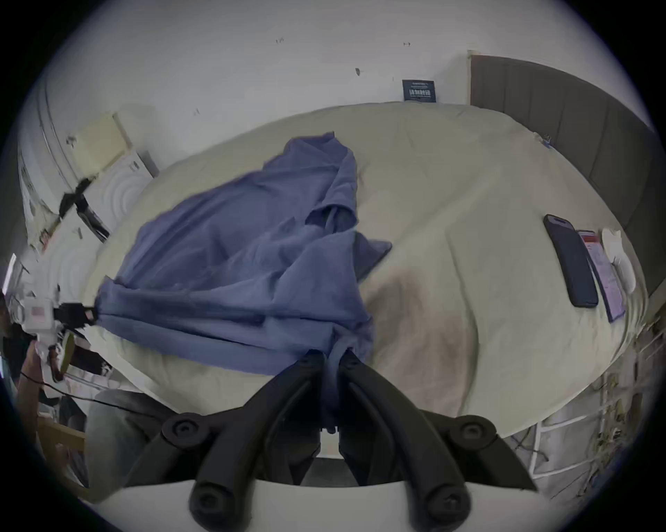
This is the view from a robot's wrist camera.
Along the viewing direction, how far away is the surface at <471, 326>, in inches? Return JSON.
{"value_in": 5.4}
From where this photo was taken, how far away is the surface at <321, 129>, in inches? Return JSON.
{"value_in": 19.6}
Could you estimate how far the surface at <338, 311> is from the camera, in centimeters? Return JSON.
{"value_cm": 14.3}
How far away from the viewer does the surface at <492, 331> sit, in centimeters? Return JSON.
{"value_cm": 13.0}
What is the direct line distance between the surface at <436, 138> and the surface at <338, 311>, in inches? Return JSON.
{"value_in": 16.9}
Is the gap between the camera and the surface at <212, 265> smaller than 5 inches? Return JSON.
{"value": false}
